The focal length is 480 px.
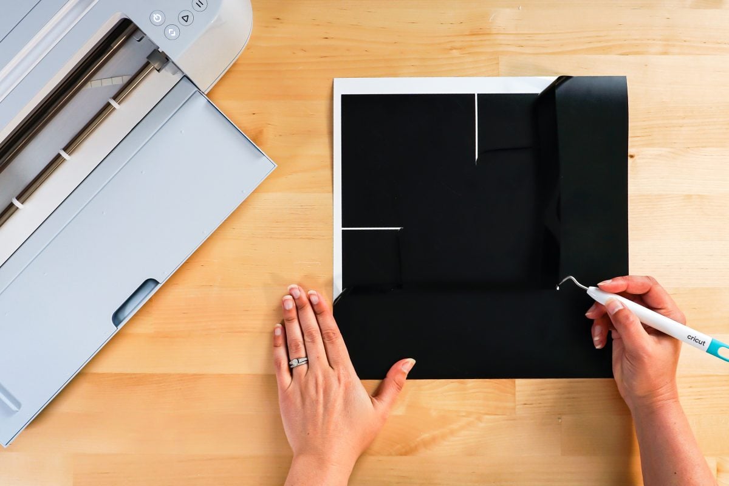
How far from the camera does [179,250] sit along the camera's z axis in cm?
67

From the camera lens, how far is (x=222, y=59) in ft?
2.08

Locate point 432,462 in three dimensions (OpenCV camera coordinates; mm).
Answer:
(99, 321, 704)

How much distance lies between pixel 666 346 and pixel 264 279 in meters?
0.58

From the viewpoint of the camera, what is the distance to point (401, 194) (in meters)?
0.70

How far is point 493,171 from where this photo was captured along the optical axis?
27.7 inches

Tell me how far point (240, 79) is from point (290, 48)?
0.28 ft

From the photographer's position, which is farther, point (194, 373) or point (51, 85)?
point (194, 373)

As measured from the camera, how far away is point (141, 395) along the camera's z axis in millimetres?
702

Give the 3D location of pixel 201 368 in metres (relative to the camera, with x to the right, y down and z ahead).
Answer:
(-0.24, 0.18, 0.70)

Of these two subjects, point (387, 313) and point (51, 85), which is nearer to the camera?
point (51, 85)

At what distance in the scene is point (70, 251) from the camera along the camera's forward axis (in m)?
0.65

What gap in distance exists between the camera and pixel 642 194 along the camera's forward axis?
71 cm

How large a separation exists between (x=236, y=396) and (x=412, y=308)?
289 mm

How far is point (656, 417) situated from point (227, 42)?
0.77m

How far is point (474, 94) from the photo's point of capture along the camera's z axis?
0.70 metres

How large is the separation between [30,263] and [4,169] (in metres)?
0.14

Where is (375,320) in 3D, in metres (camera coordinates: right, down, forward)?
(0.02, 0.11, 0.71)

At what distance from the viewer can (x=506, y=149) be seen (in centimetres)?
70

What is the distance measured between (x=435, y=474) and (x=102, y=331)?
516mm

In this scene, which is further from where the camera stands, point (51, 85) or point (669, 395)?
point (669, 395)
